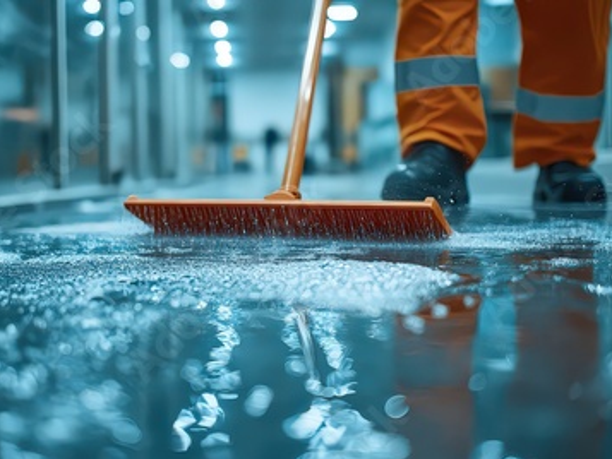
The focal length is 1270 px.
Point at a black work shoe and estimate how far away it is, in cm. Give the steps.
Pixel: (429, 175)
Edges: (384, 182), (465, 172)
Span in pixels = √((465 - 384)² + (182 - 172)²) = 82 px
Actual span ≈ 16.8 cm
Depth = focal length × actual span / span in pixels = 1270 × 16.8 / 82 = 260.2 cm
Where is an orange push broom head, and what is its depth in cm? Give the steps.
Pixel: (294, 218)
Edges: (126, 204), (448, 225)
Span in pixels = √((448 - 126)² + (225 - 204)²) = 323 px
Actual span ≈ 53.0 cm
Depth = focal length × actual span / span in pixels = 1270 × 53.0 / 323 = 208.4 cm
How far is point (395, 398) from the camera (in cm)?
119.8
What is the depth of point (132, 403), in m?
1.197
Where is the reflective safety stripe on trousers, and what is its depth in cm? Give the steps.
Pixel: (559, 107)
Edges: (516, 103), (602, 108)
Span in pixels = √((602 - 516)² + (108 - 103)²) = 86 px
Actual span ≈ 20.3 cm
Depth = focal length × actual span / span in pixels = 1270 × 20.3 / 86 = 299.8 cm
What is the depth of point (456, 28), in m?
2.602
